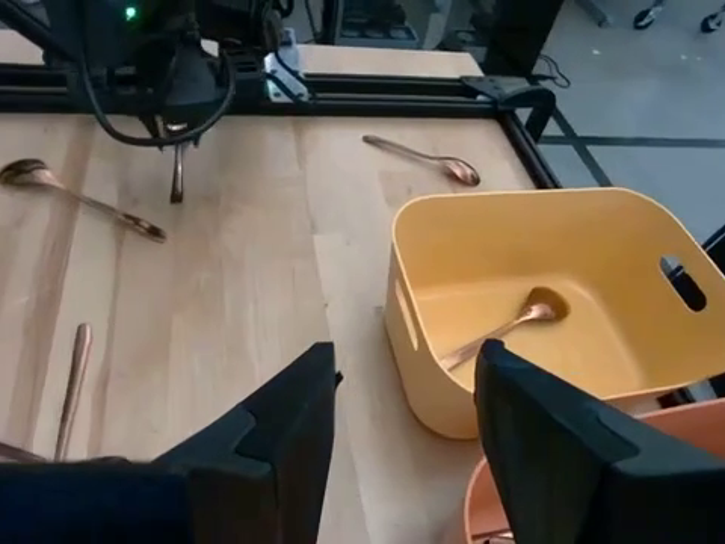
Pixel 162,173 is how far from the camera? Round it.

55cm

How far into the scene is pixel 97,301, counting from the camera? Round it.

44cm

How far away does pixel 107,354 sit from the point where this was shot? Round it.

41cm

What's the depth of pixel 249,142 in this frame? Round it.

60cm

From the camera, how far is pixel 100,174? Round it.

53cm

